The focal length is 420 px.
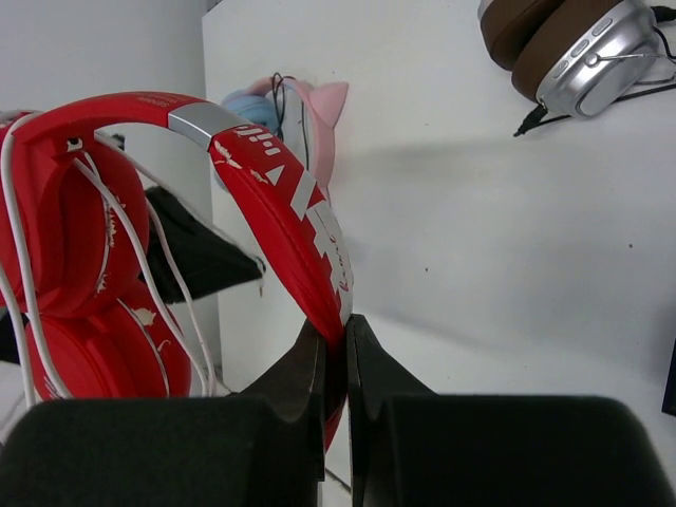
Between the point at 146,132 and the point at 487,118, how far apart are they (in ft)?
2.224

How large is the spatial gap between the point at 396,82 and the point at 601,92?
0.212 m

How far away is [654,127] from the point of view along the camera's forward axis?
0.840 feet

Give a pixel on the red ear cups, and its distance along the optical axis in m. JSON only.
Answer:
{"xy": [74, 265], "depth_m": 0.169}

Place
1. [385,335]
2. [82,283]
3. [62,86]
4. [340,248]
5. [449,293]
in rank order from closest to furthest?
[340,248] → [82,283] → [449,293] → [385,335] → [62,86]

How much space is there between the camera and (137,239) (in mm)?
182

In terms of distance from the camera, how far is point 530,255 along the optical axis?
1.071ft

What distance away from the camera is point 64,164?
145mm

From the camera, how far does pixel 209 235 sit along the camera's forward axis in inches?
14.70

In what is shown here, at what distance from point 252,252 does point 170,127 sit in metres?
0.586

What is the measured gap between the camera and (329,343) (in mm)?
118

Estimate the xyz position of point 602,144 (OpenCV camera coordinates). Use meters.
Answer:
(0.174, -0.078, 0.279)

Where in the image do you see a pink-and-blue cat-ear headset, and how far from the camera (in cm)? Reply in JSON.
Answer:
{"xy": [286, 120], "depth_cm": 56.3}

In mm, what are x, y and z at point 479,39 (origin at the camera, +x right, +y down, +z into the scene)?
(110, -180, 339)

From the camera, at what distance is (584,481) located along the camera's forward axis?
0.097 ft

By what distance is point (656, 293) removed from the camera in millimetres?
264

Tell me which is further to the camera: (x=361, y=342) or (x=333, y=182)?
(x=333, y=182)

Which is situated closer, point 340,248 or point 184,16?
point 340,248

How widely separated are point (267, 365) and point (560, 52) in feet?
1.976
